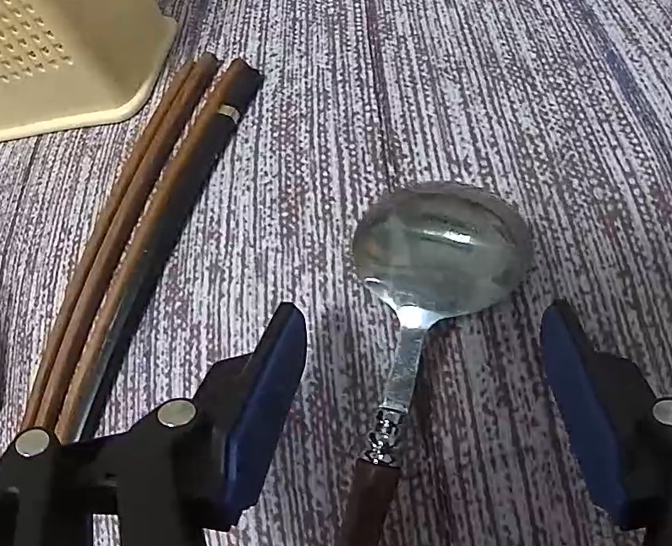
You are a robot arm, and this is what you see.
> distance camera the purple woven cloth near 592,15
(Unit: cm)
16.3 centimeters from the camera.
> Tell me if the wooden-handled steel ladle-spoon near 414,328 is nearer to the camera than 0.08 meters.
no
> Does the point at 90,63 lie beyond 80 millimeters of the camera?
yes
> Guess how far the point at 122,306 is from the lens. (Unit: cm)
Around 16.1 centimeters.
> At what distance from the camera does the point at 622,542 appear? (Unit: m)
Roughly 0.100 meters.
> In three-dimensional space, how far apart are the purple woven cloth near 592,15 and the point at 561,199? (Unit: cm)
My estimate is 8.6 centimeters.
